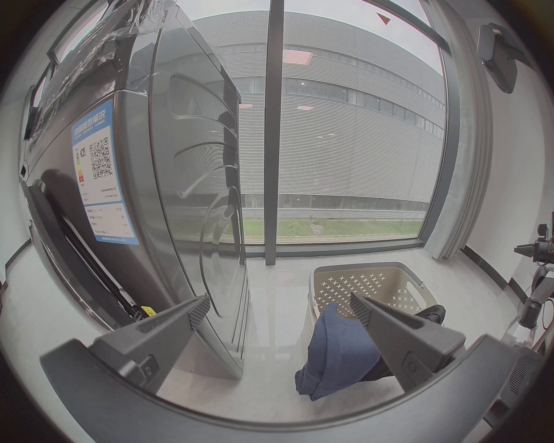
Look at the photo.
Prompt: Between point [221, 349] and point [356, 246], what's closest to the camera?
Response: point [221, 349]

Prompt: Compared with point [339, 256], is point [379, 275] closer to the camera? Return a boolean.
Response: true

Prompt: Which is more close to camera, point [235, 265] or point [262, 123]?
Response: point [235, 265]

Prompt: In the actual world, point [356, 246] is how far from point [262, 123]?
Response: roughly 104.1 centimetres

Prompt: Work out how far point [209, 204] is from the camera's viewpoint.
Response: roughly 21.7 centimetres

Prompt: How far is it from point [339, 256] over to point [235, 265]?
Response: roughly 85.8 centimetres

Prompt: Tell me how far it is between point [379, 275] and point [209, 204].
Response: roughly 57.6 centimetres

